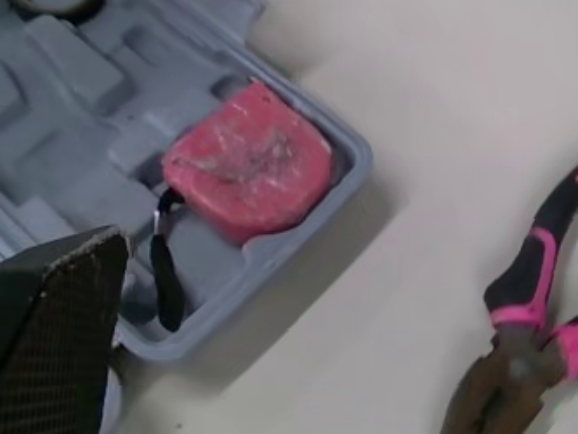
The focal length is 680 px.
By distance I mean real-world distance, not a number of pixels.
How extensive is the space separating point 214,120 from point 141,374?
0.329 ft

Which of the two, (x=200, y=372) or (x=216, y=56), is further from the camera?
(x=216, y=56)

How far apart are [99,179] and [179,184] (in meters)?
0.036

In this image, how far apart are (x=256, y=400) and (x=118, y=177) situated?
0.102m

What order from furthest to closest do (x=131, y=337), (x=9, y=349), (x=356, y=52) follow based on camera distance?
(x=356, y=52) > (x=131, y=337) > (x=9, y=349)

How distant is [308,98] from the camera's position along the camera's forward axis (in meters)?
0.282

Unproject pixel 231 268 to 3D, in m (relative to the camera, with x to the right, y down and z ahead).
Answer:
(-0.022, 0.019, 0.259)

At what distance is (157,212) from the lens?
26.4 cm

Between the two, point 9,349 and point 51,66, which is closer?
point 9,349

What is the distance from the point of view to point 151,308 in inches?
9.74

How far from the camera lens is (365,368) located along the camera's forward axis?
250 mm

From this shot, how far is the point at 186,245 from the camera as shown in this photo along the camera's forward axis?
10.33 inches

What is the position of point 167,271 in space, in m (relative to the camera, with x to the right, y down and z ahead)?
(-0.044, 0.020, 0.252)

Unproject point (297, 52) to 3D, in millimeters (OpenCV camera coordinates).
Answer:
(4, -78, 322)

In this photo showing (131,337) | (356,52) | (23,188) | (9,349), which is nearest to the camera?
(9,349)

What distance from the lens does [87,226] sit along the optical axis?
9.65 inches

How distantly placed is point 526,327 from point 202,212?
0.126 metres

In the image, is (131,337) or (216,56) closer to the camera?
(131,337)

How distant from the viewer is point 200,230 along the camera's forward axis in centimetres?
26.6

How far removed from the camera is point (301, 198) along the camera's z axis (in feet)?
0.833

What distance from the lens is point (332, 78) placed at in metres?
0.316

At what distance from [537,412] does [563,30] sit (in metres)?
0.204

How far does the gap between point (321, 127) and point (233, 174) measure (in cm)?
4.6
